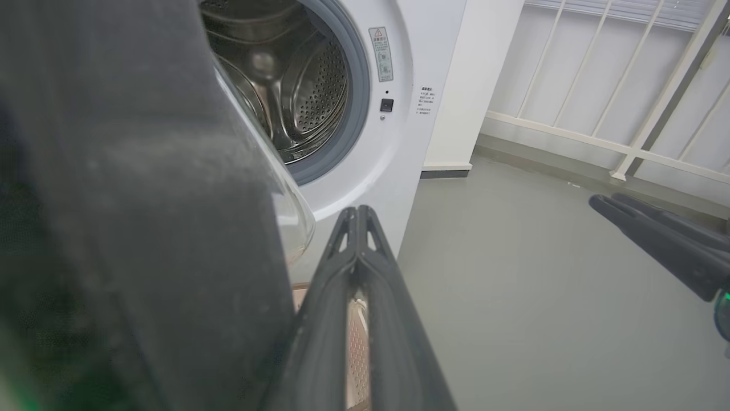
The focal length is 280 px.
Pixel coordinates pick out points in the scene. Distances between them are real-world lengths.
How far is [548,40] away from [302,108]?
1.50 metres

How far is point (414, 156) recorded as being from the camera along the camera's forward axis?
1.800ft

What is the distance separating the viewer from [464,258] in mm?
899

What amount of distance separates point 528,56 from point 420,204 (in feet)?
3.98

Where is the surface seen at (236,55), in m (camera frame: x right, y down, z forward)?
(-0.322, -0.364, 0.710)

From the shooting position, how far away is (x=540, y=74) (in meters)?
1.60

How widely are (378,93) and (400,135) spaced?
0.08 m

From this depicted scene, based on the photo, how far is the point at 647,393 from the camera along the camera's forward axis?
0.58 metres

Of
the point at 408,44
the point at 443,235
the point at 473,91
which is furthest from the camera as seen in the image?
the point at 473,91

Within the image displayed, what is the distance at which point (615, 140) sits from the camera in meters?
1.51

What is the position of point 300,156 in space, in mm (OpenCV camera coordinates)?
(-118, -80, 537)

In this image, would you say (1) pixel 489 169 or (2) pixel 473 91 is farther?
(1) pixel 489 169

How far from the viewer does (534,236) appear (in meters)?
1.05

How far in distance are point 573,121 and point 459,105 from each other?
908mm

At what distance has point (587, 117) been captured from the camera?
154.6 cm

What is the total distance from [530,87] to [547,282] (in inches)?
51.21

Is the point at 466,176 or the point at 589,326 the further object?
the point at 466,176

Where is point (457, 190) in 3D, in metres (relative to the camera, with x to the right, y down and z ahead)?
(0.436, -0.034, 1.290)

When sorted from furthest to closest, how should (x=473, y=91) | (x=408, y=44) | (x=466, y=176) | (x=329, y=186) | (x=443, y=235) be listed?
(x=466, y=176) → (x=473, y=91) → (x=443, y=235) → (x=329, y=186) → (x=408, y=44)

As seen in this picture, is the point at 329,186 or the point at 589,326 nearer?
the point at 329,186

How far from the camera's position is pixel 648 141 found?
142.0cm

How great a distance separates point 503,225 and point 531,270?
9.40 inches

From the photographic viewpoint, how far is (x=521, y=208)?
1227 millimetres
